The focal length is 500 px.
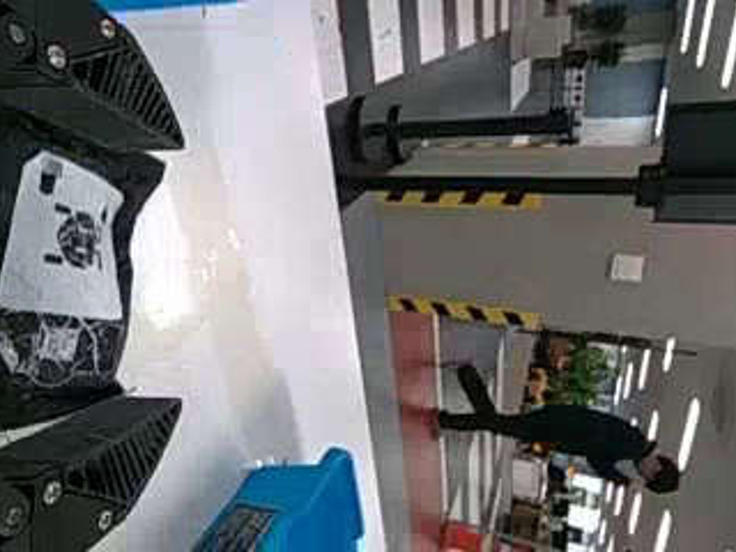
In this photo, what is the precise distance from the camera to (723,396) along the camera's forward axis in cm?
532.1

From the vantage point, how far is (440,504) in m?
4.471

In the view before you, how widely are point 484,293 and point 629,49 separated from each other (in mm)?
10006

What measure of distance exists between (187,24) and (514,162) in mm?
2482

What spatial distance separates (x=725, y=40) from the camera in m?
6.635

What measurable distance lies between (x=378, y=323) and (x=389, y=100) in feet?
3.898

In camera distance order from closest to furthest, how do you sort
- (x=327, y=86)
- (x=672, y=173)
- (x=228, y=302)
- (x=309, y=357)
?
(x=228, y=302), (x=309, y=357), (x=672, y=173), (x=327, y=86)

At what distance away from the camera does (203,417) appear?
0.357 metres

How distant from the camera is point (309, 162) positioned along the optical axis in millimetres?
445

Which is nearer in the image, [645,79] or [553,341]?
[553,341]

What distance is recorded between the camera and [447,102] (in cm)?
362.7

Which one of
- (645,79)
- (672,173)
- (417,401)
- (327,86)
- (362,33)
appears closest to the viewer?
(672,173)

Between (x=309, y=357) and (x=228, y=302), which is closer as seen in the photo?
(x=228, y=302)

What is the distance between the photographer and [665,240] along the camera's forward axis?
6.890 ft

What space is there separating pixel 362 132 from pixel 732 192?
1.468 meters

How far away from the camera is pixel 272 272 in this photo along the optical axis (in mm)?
416

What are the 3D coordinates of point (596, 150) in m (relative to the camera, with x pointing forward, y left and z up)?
(2.629, -1.201, 0.661)

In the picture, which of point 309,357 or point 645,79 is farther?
point 645,79

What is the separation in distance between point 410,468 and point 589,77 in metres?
9.950

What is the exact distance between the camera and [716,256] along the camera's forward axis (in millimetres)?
2060

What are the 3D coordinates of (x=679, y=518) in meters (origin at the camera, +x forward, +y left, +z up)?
(5.727, -3.558, -2.779)

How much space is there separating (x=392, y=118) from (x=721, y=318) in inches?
70.98

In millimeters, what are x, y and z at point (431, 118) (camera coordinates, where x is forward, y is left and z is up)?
(3320, -419, 1052)
